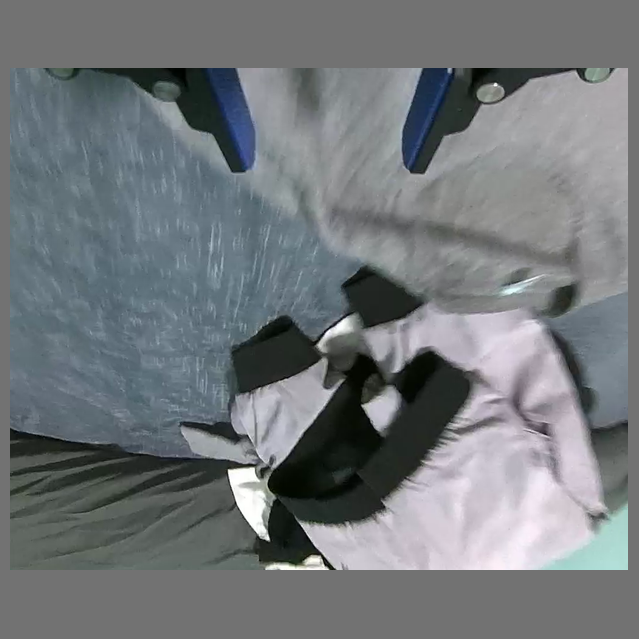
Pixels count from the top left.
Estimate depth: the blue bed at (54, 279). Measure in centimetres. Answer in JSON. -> {"estimate_cm": 24.0}
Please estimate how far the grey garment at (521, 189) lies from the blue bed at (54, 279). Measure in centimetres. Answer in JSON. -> {"estimate_cm": 35.8}
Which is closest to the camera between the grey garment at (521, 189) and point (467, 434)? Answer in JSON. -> {"estimate": "grey garment at (521, 189)"}
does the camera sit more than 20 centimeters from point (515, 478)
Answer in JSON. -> {"estimate": true}
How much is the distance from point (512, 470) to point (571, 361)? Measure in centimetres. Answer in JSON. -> {"estimate_cm": 15.4}
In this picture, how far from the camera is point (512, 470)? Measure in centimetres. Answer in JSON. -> {"estimate_cm": 28.1}
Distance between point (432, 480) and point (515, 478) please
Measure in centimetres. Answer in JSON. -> {"estimate_cm": 8.1}
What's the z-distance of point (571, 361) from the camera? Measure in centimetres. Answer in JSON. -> {"estimate_cm": 34.8}
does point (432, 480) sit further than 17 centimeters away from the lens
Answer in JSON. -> {"estimate": true}
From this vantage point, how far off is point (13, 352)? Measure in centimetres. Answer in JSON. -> {"estimate_cm": 29.4}
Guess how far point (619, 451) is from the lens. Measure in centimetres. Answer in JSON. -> {"estimate_cm": 64.1}
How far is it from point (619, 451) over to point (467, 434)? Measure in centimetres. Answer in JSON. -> {"estimate_cm": 74.4}
